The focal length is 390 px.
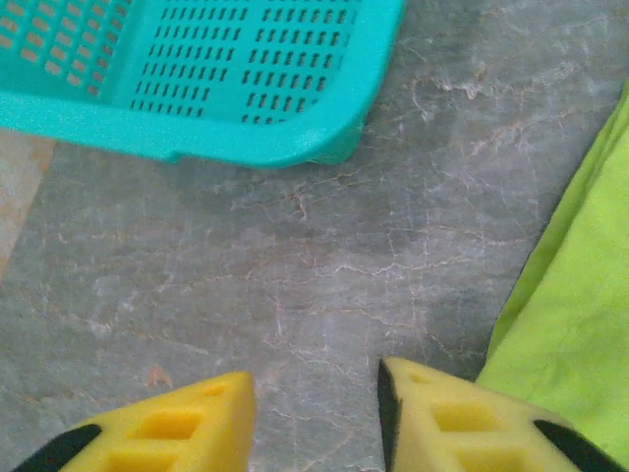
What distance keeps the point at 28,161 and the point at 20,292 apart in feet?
0.39

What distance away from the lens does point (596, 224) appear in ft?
0.51

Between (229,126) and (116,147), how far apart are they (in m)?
0.05

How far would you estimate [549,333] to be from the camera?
0.16 m

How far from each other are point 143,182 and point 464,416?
0.26 metres

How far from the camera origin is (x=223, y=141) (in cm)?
12.2

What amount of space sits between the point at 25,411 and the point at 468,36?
1.225 ft

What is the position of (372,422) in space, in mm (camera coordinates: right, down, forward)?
(31, 92, 191)

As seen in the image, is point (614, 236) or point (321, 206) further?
point (321, 206)

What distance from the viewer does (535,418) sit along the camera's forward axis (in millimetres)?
66

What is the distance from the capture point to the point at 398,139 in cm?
21.3

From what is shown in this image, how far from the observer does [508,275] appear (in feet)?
0.60

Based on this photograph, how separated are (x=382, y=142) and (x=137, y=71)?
19.8cm

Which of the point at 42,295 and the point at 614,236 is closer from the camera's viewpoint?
the point at 614,236

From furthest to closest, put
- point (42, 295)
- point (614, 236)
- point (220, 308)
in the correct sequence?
point (42, 295), point (220, 308), point (614, 236)

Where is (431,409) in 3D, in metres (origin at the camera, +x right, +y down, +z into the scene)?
(0.022, 0.032, 0.070)

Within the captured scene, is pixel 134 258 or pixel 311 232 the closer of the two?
pixel 311 232

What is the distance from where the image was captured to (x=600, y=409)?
0.487ft

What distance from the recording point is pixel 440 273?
193mm

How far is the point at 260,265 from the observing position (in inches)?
8.96

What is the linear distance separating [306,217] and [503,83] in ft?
0.41

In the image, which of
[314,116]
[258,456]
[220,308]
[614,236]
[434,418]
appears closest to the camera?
[434,418]

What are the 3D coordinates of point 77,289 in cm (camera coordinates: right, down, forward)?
(-16.6, 3.7, 27.3)
